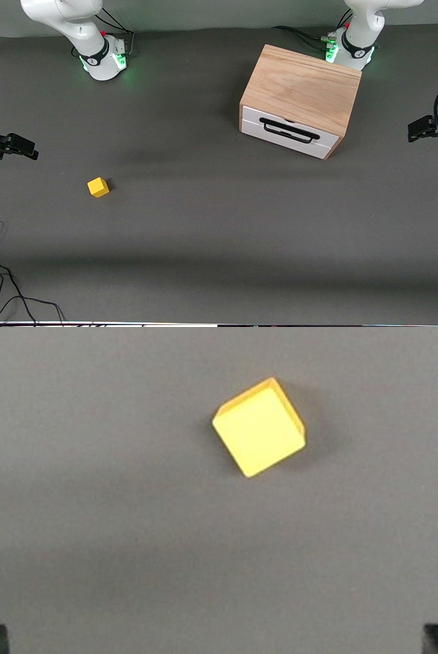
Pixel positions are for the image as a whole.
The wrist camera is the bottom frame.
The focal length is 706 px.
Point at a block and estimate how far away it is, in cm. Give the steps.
Position in the image: (259, 427)
Edges: (226, 449), (295, 408)
Apparent size = √((295 − 226)² + (449 − 408)²) = 80 px
Real size ≈ 6.0 cm
Distance = focal length × real size / apparent size = 706 × 6.0 / 80 = 53.0 cm
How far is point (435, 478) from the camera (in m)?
0.559
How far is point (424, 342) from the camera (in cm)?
54.0
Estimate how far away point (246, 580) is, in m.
0.584
